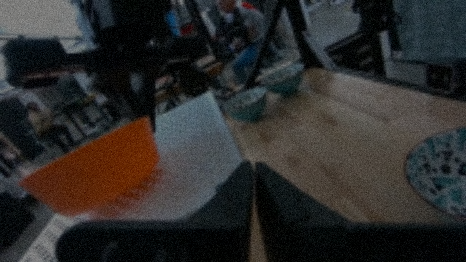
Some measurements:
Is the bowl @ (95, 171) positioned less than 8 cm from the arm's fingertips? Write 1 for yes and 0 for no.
0
